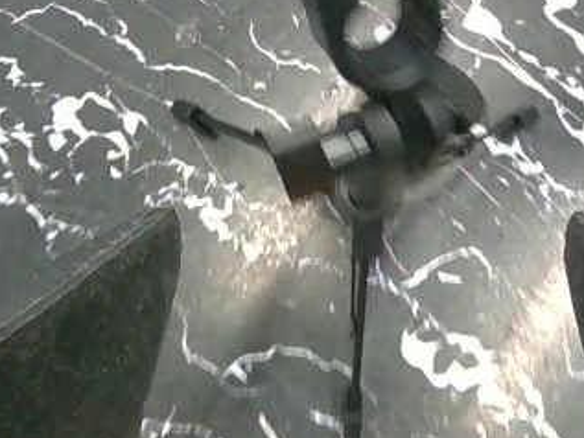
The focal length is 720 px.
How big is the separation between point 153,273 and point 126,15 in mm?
238

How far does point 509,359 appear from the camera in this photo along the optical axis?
1.064ft

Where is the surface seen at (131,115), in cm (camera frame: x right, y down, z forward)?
(-7.3, -4.9, 34.2)

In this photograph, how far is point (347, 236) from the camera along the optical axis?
332mm

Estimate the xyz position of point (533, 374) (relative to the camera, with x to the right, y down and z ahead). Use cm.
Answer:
(10.9, 7.0, 32.3)

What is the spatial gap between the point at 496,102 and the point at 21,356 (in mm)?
283

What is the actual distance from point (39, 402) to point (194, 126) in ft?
0.819

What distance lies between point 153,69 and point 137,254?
8.97 inches

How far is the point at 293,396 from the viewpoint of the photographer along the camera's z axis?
328 millimetres

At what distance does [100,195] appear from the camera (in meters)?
0.339

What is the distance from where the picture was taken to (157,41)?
1.129 ft

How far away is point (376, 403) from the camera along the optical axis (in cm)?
32.6

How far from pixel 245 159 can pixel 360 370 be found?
0.355 feet

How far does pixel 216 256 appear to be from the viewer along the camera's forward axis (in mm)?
334

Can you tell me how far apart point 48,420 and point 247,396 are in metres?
0.234

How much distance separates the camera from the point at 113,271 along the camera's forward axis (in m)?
0.120

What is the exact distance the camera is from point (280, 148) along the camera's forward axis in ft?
0.444

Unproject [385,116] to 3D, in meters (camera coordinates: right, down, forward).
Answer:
(0.017, -0.019, 0.130)
